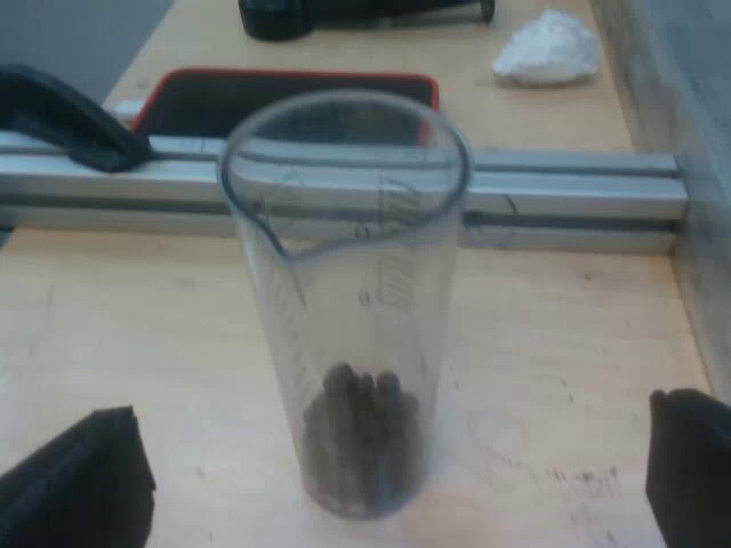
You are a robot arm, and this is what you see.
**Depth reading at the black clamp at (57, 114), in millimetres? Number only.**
283

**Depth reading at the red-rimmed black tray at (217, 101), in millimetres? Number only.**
348

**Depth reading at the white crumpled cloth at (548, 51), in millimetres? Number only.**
364

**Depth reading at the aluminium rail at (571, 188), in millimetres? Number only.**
274

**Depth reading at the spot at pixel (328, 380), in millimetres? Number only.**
163

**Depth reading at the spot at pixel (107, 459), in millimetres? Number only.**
106

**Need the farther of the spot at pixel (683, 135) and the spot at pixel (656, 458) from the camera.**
spot at pixel (683, 135)

